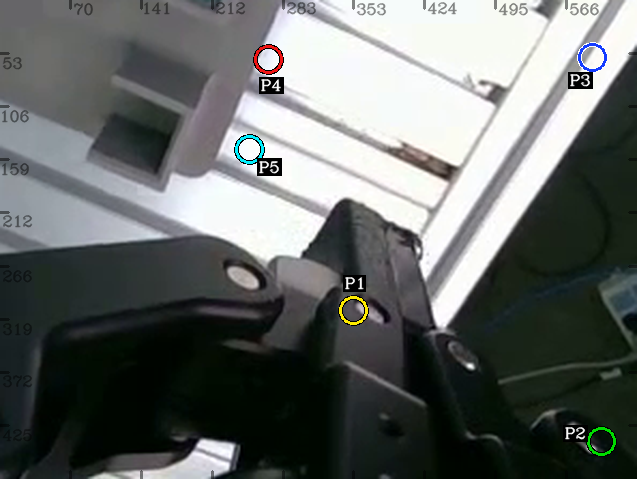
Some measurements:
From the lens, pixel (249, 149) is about 15 inches away.
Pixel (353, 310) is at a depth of 5 inches.
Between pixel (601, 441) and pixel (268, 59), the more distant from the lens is pixel (268, 59).
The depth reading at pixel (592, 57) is 14 inches.
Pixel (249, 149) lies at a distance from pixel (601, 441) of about 11 inches.
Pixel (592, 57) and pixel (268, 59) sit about 5 inches from each other.
